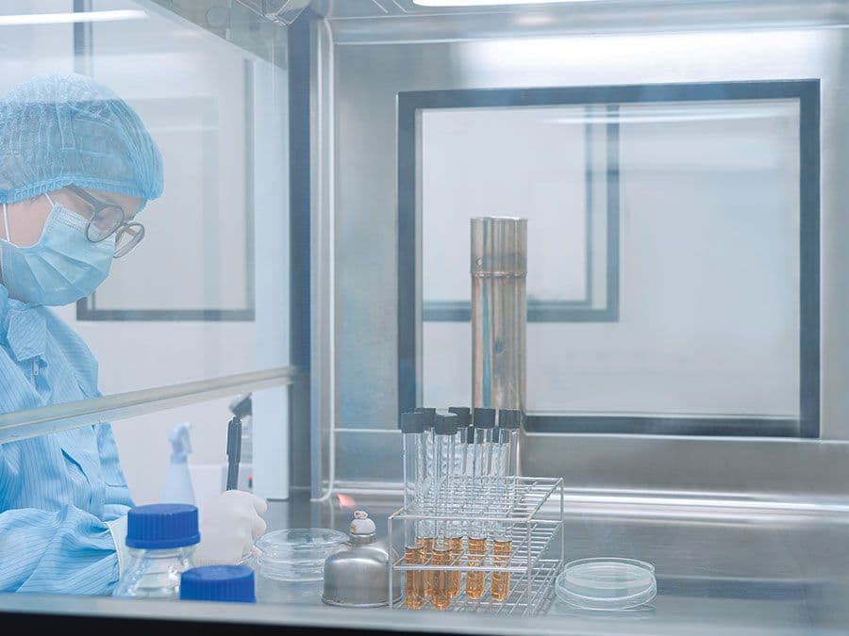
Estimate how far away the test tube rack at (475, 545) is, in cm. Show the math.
Edges: (387, 547), (564, 547)
Physical size ≈ 20.5 cm
Size in pixels = 564 − 387 = 177 px
Focal length ≈ 1070 px
Depth = focal length × physical size / size in pixels = 1070 × 20.5 / 177 = 123.9 cm
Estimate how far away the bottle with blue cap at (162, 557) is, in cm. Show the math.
Edges: (157, 503), (157, 598)
Physical size ≈ 7.5 cm
Size in pixels = 598 − 503 = 95 px
Depth = focal length × physical size / size in pixels = 1070 × 7.5 / 95 = 84.5 cm
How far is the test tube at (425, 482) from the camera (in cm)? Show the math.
Edges: (425, 407), (428, 539)
Physical size ≈ 16.6 cm
Size in pixels = √((428 − 425)² + (539 − 407)²) = 132 px
Depth = focal length × physical size / size in pixels = 1070 × 16.6 / 132 = 134.6 cm
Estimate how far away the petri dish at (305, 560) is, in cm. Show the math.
Edges: (256, 542), (346, 541)
Physical size ≈ 9.4 cm
Size in pixels = √((346 − 256)² + (542 − 541)²) = 90 px
Depth = focal length × physical size / size in pixels = 1070 × 9.4 / 90 = 111.8 cm
